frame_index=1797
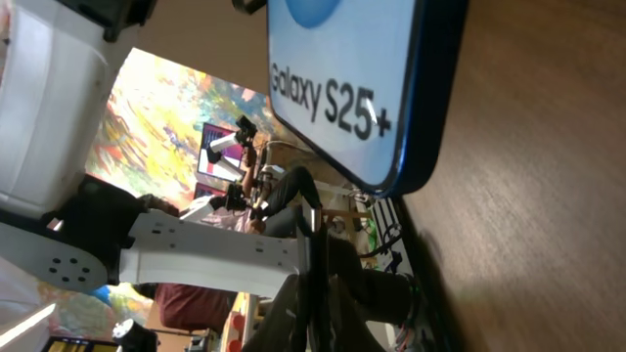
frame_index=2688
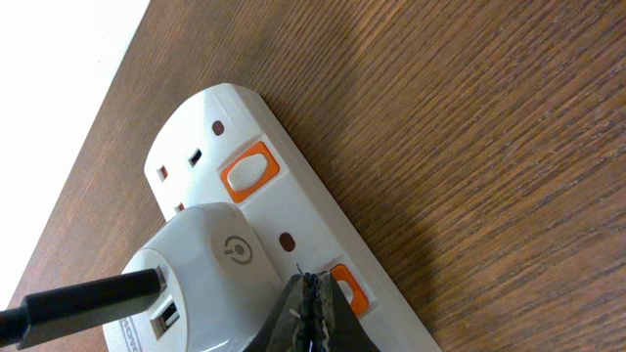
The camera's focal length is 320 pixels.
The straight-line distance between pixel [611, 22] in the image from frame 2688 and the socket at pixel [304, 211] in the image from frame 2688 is 98 mm.
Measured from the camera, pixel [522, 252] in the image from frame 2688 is 91 mm away.
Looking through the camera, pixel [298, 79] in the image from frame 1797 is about 81 mm away.
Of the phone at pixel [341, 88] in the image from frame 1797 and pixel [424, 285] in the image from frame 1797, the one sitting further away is pixel [424, 285] in the image from frame 1797.
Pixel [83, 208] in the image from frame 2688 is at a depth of 258 mm.
